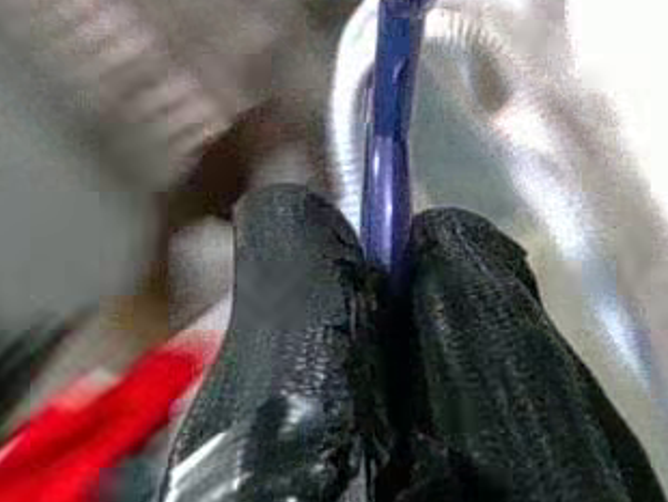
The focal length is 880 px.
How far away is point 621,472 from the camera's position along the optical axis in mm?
64

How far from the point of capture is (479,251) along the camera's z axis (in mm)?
84

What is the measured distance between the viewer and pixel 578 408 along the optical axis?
6.7 centimetres

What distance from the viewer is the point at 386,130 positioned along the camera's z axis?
0.092 m

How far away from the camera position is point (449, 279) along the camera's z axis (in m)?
0.080

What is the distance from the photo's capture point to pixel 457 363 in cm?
7.1

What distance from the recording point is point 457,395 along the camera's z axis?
69 millimetres

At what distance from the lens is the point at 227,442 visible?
0.206 feet
